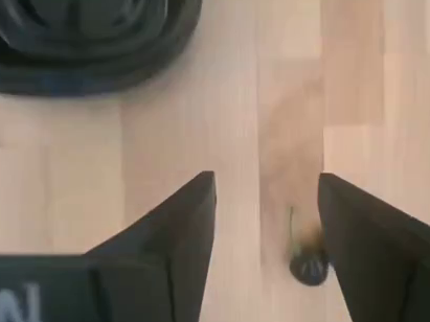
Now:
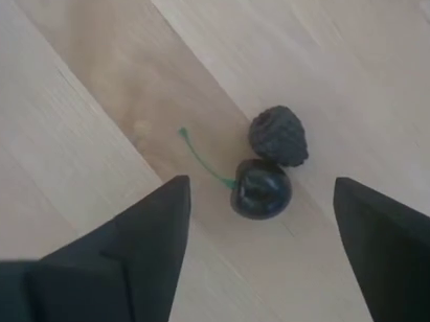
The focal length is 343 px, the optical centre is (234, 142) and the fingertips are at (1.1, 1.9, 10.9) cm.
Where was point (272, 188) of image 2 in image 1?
[318, 273]
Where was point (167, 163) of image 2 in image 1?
[269, 215]
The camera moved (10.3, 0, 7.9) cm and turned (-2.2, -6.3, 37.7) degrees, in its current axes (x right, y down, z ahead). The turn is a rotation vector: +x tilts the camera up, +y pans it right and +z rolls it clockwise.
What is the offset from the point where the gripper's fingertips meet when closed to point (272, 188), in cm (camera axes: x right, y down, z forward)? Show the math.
Match in image 1: (318, 273)
Lens distortion: small
Without the rotation = (318, 273) rotated by (2.2, 6.3, -37.7) degrees = (417, 171)
Shift in x = 417 - 272 = 145 px
Pixels from centre = 417 - 234 = 183 px
Depth = (focal length * move right - pixels from centre * move ahead) / shift = (343 * 10.3 - 183 * 7.9) / 145 = (3532.9 - 1445.7) / 145 = 2087.2 / 145 = 14.4 cm
Right of the camera = (x - centre x) * depth / focal length = (272 - 234) * 14.4 / 343 = 1.6 cm
Down from the camera = (y - centre y) * depth / focal length = (188 - 142) * 14.4 / 343 = 1.9 cm
Offset = (right, down, depth) - fingertips = (1.6, 1.9, 14.4) - (1.1, 1.9, 10.9) = (0.5, 0.0, 3.5) cm
Would the fingertips close on that exact spot? no
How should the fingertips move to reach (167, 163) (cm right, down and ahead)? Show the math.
Match in image 1: (269, 215)
Lens distortion: small
Without the rotation = (269, 215) rotated by (2.2, 6.3, -37.7) degrees = (339, 155)
Shift in x = 339 - 167 = 172 px
Pixels from centre = 339 - 234 = 105 px
Depth = (focal length * move right - pixels from centre * move ahead) / shift = (343 * 10.3 - 105 * 7.9) / 172 = (3532.9 - 829.5) / 172 = 2703.4 / 172 = 15.7 cm
Right of the camera = (x - centre x) * depth / focal length = (167 - 234) * 15.7 / 343 = -3.1 cm
Down from the camera = (y - centre y) * depth / focal length = (163 - 142) * 15.7 / 343 = 1.0 cm
Offset = (right, down, depth) - fingertips = (-3.1, 1.0, 15.7) - (1.1, 1.9, 10.9) = (-4.2, -0.9, 4.8) cm
Would the fingertips close on that exact spot? no
